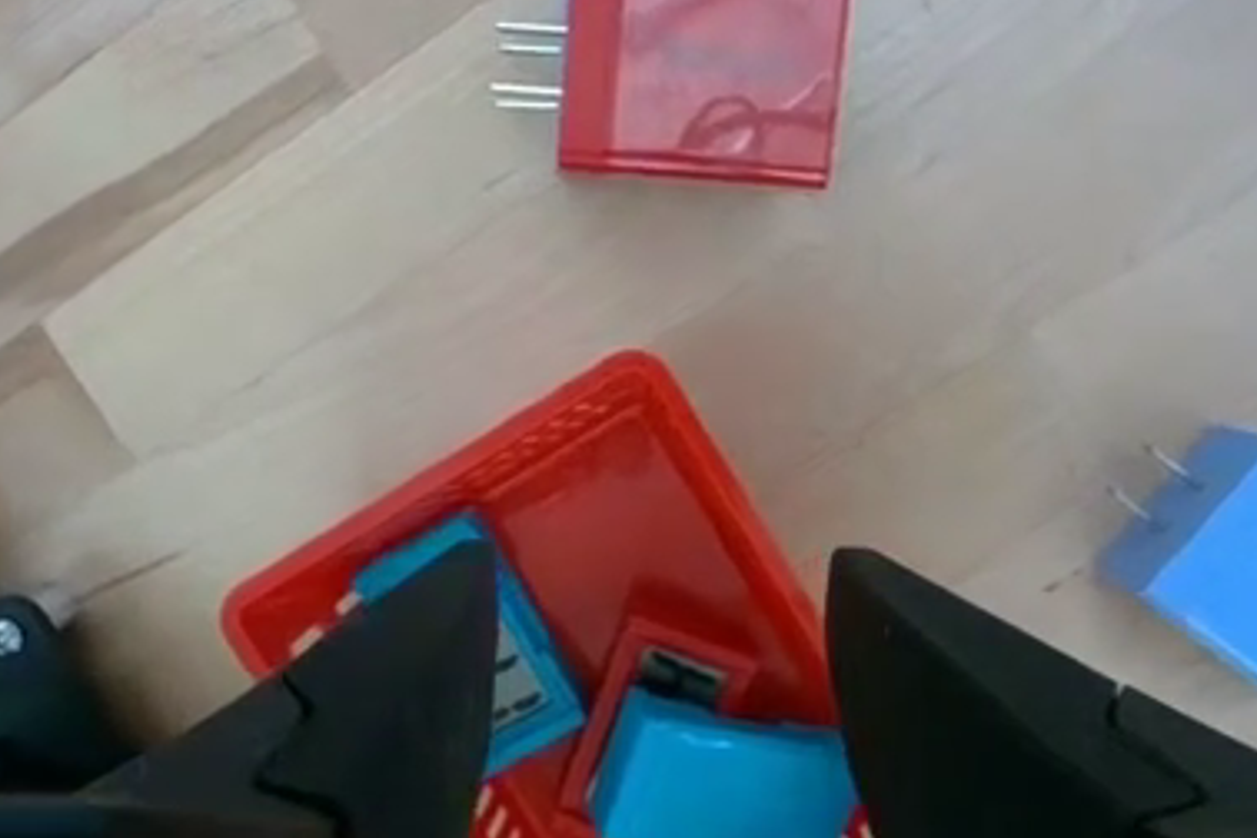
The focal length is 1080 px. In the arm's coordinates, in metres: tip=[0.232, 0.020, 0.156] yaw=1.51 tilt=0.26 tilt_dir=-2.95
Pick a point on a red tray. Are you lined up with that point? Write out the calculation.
Red tray: at (300, 610)
Going straight down, the gripper lands at: (644, 416)
Offset right in the picture ≈ -0.082 m
Offset up in the picture ≈ -0.043 m
Picture right, in the arm's axes = (cos(yaw), sin(yaw)) = (cos(1.51), sin(1.51)) = (0.061, 0.998)
Picture up, in the arm's axes = (-sin(yaw), cos(yaw)) = (-0.998, 0.061)
Move = offset right × picture right + offset up × picture up = -0.082 × (0.061, 0.998) + (-0.043) × (-0.998, 0.061) = (0.038, -0.084) m
Goal = tip + move = (0.232, 0.020) + (0.038, -0.084) = (0.270, -0.064) m
Length of the move = √(0.038² + (-0.084)²) = 0.092 m
Lined up (within 0.02 m)? 0.092 ≥ 0.02, so no
